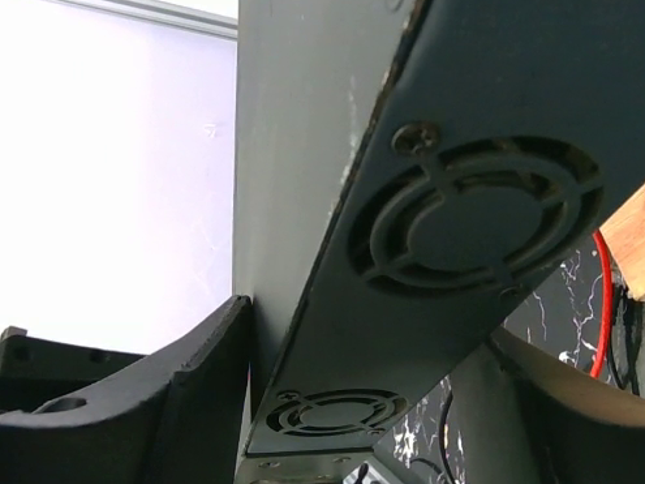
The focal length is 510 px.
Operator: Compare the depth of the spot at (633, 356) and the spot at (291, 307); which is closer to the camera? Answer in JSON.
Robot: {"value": "spot at (291, 307)"}
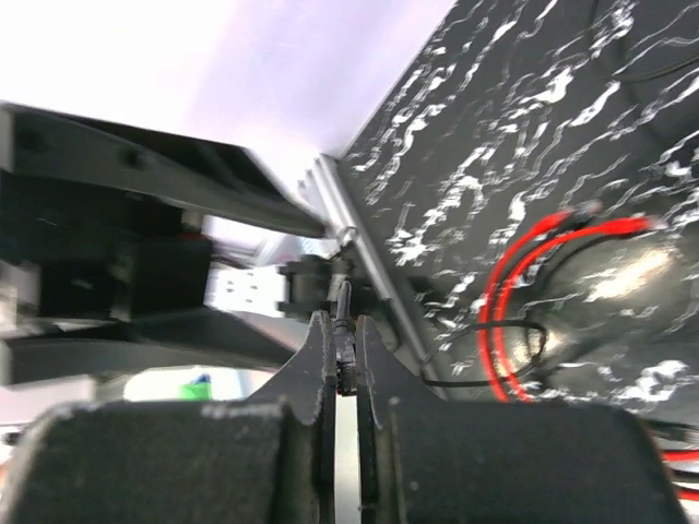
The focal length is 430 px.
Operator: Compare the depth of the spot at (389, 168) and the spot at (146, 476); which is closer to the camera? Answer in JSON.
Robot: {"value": "spot at (146, 476)"}
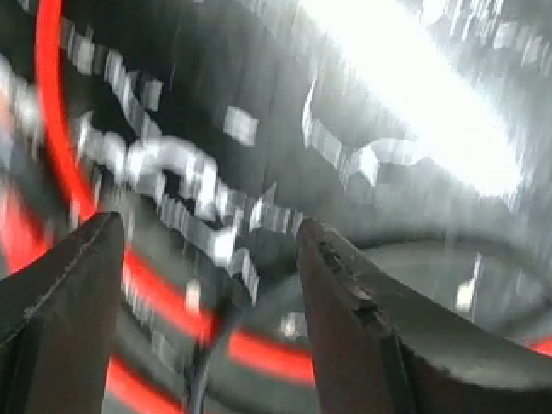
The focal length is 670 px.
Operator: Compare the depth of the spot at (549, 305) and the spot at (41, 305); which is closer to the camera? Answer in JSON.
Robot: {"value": "spot at (41, 305)"}
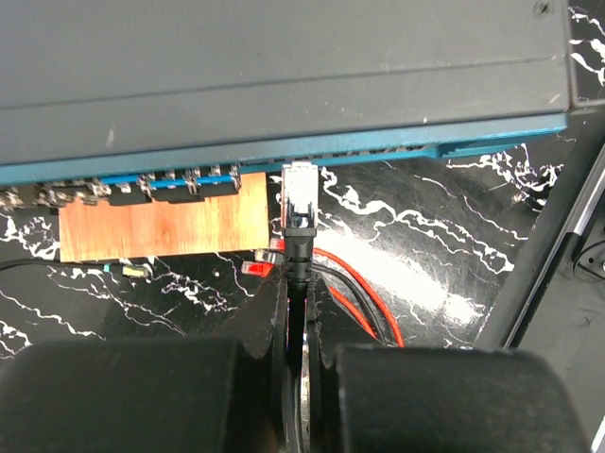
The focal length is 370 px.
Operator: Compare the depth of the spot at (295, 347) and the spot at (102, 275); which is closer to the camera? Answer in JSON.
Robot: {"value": "spot at (295, 347)"}
